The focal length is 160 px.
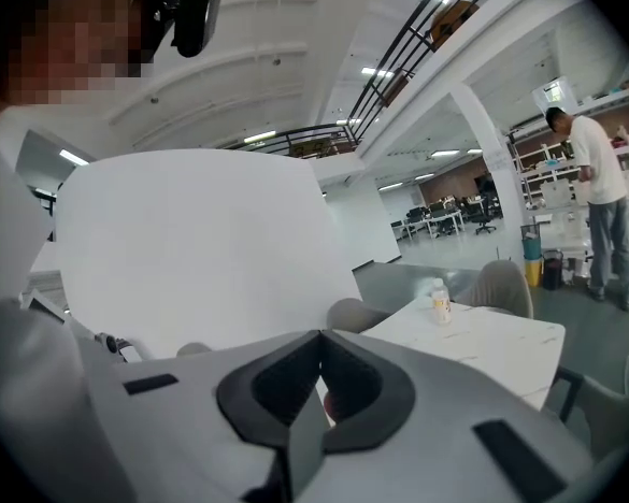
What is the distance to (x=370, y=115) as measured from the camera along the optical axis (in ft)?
9.721

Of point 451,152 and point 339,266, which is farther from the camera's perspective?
point 451,152

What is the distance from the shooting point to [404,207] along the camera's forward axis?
213.97 inches

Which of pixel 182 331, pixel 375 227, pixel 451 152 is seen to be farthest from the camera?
pixel 375 227

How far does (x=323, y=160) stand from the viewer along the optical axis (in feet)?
10.194

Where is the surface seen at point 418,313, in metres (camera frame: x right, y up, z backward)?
(0.497, -0.295, -0.665)

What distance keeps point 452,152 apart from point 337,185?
126.33 inches

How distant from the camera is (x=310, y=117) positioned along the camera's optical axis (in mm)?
5159

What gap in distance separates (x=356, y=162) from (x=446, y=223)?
3.931m

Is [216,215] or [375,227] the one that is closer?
[216,215]

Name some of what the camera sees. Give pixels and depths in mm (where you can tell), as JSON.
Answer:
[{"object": "table", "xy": [475, 336]}, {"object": "person", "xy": [599, 196]}, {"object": "small bottle", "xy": [440, 302], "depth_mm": 493}]

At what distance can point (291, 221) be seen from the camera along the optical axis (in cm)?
146.1

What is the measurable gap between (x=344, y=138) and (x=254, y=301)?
13.186 feet

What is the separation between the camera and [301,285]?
1.449 metres

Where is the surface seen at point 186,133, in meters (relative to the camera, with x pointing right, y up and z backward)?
(-4.227, 3.881, -3.829)

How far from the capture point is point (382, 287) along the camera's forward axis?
2870 millimetres

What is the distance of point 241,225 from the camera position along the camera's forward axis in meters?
1.343

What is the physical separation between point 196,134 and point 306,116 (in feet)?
13.153
